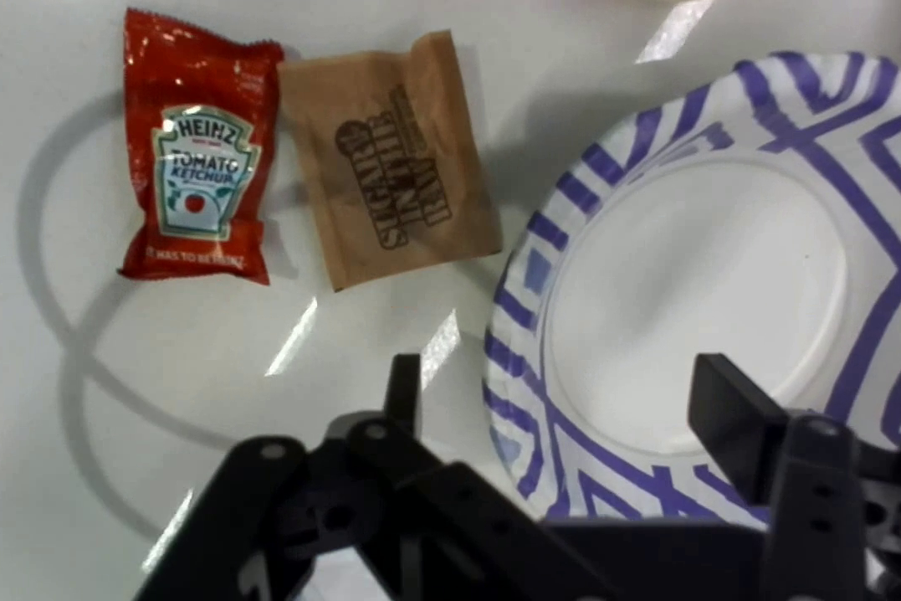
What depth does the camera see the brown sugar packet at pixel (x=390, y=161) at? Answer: Looks like 16.3 centimetres.
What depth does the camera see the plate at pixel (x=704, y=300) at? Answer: Looks like 20.2 centimetres.
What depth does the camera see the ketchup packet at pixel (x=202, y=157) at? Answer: Looks like 16.2 centimetres.
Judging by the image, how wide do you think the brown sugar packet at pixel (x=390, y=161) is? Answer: About 4.8 centimetres.
